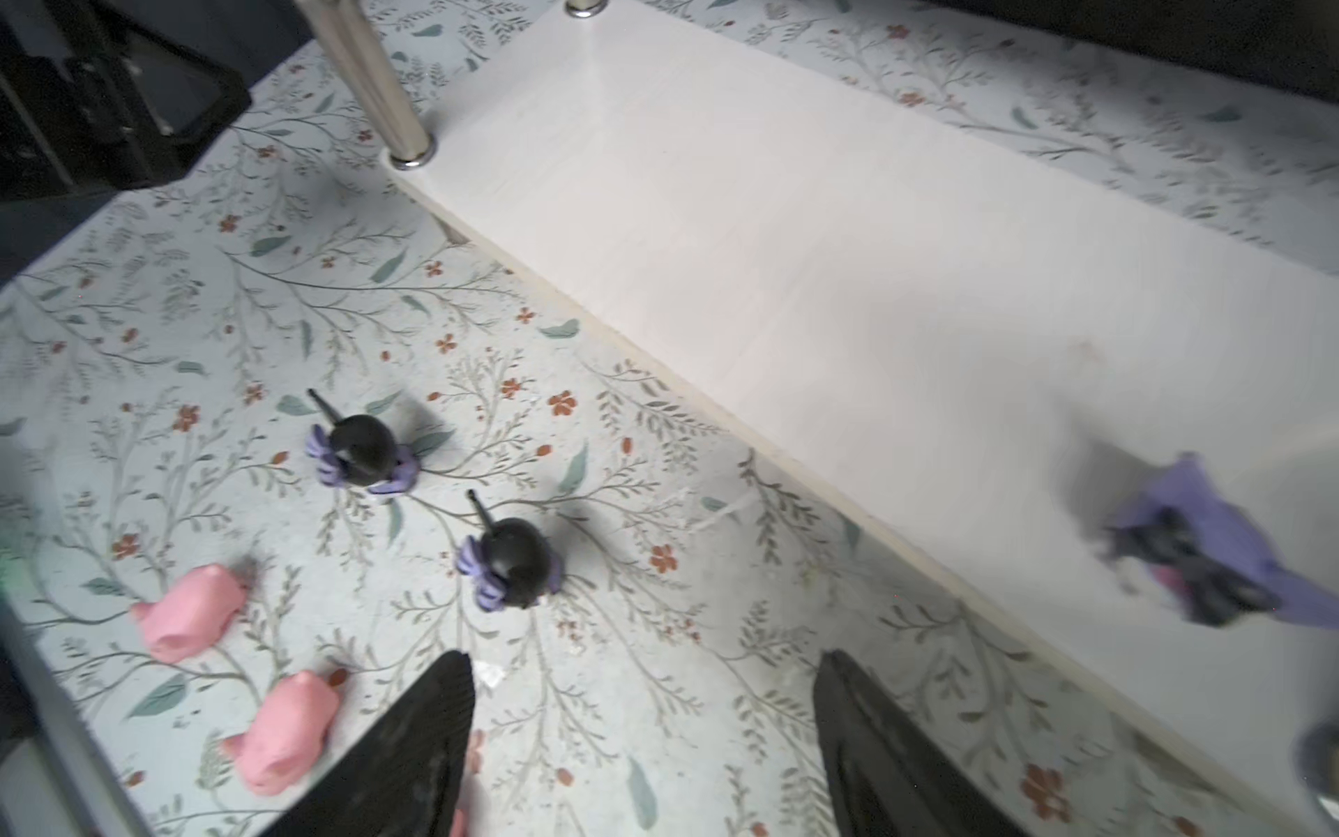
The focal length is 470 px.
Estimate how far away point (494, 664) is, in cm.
23.5
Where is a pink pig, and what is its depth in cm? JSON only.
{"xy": [183, 623], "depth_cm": 23.7}
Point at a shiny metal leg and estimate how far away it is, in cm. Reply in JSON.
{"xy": [346, 36], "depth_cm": 22.7}
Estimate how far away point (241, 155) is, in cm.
41.1
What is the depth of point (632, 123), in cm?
27.7
